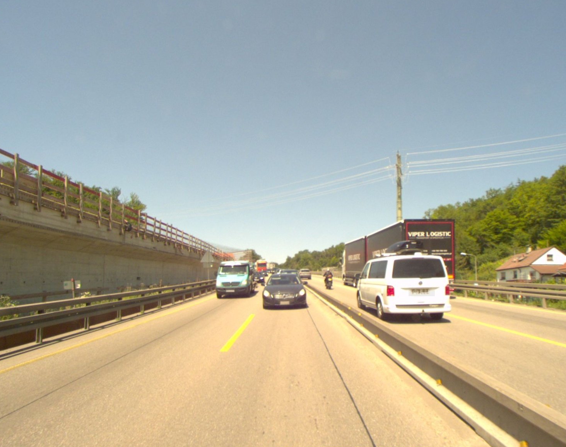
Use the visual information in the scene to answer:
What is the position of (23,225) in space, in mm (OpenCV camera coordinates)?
(-8963, 144, 12412)

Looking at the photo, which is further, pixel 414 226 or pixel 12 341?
pixel 414 226

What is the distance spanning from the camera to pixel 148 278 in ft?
86.0

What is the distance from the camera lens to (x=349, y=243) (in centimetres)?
3176

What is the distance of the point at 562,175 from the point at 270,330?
3325 inches

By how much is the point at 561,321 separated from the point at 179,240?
1049 inches

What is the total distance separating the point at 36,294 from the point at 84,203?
430 cm

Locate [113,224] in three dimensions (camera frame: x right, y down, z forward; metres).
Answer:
(-8.98, 0.16, 18.98)

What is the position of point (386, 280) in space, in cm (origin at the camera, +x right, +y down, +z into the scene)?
(306, 170, 1019)

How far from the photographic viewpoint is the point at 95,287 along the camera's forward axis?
18.7 metres

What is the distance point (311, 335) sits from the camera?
8.80 m

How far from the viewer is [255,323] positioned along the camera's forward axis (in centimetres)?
1110

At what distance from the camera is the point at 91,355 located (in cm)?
728

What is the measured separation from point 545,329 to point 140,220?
813 inches

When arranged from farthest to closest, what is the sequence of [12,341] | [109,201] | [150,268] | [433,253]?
1. [150,268]
2. [109,201]
3. [433,253]
4. [12,341]

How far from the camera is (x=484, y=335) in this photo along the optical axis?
27.5ft

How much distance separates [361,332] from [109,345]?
6.10 m

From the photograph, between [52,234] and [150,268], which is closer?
[52,234]

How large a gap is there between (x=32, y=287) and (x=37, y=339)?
6.13m

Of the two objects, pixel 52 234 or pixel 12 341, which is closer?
pixel 12 341

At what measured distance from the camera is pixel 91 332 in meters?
10.3

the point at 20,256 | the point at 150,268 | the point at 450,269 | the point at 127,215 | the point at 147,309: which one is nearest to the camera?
the point at 450,269

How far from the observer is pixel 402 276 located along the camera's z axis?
8494 mm
